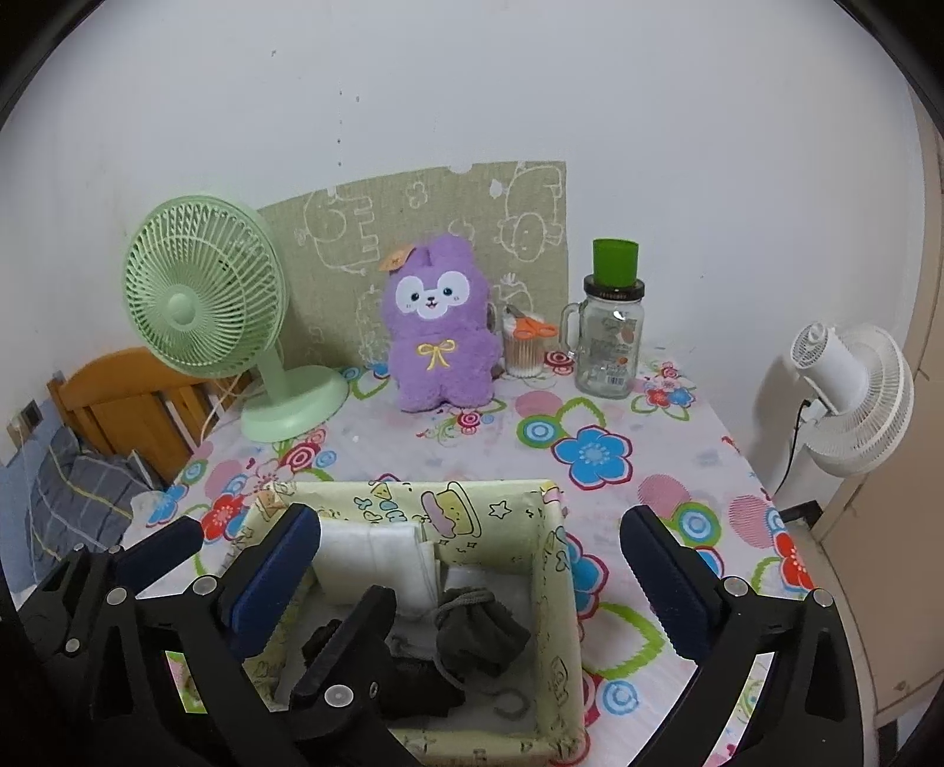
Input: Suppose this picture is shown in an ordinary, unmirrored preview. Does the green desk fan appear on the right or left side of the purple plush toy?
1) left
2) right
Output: 1
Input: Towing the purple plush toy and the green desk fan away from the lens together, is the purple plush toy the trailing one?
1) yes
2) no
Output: 2
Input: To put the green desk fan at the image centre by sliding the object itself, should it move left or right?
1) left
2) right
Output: 2
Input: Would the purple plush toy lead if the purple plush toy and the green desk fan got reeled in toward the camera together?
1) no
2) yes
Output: 1
